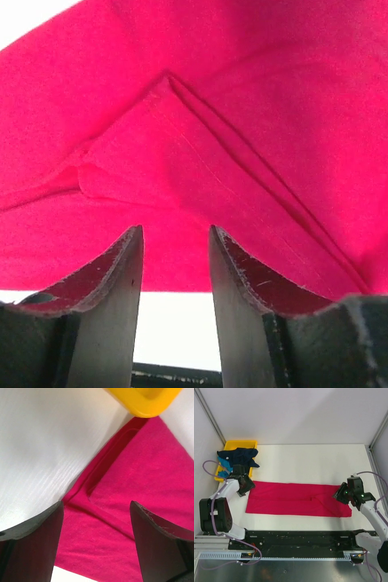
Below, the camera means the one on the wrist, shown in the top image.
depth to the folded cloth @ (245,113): 22.3cm
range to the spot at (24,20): 27.0cm
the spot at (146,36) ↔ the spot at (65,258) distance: 21.4cm
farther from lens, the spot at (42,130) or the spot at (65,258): the spot at (65,258)
